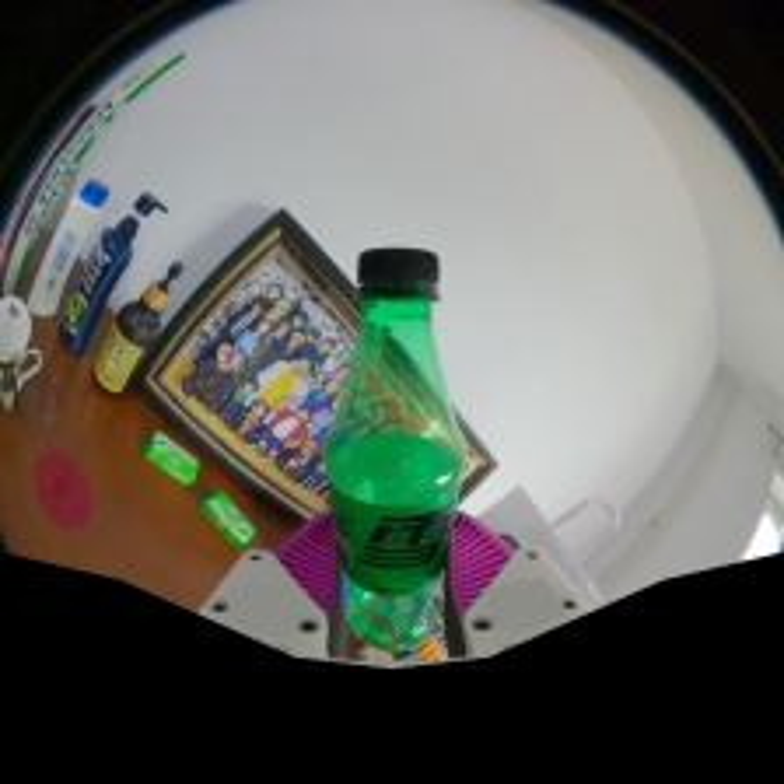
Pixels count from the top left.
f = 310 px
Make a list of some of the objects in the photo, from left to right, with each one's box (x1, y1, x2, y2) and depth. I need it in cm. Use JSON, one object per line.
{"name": "framed group photo", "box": [136, 210, 497, 522], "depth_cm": 41.7}
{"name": "small green packet", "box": [144, 430, 200, 486], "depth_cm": 32.5}
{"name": "small green packet", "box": [200, 494, 256, 550], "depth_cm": 34.6}

